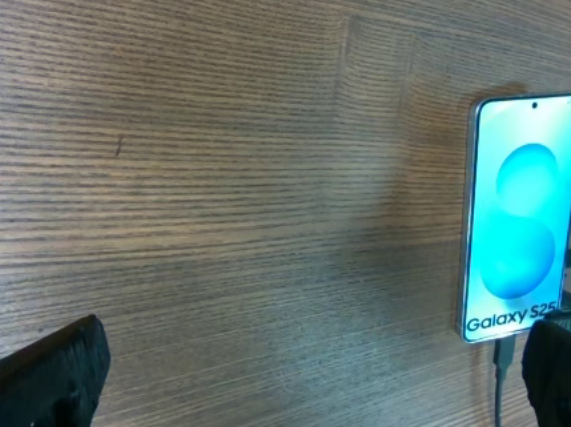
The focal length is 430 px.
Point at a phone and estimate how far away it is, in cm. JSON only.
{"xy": [525, 141], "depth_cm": 23.7}
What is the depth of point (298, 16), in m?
0.165
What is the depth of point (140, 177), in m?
0.149
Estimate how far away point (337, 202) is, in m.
0.195
